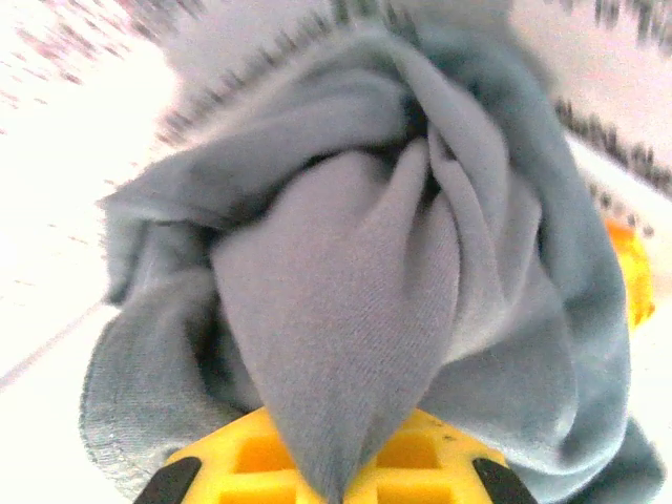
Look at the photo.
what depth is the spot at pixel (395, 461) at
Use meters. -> 0.070 meters
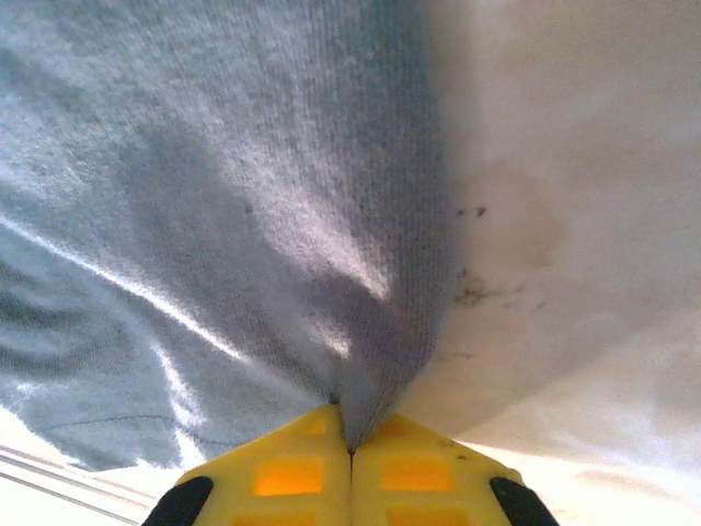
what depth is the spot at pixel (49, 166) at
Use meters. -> 0.084 meters
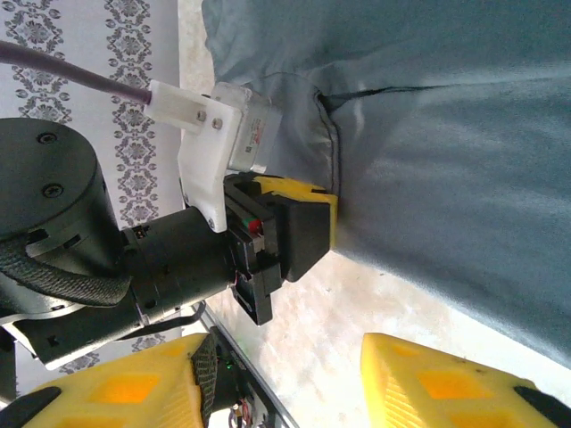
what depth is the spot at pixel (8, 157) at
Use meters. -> 0.124 meters
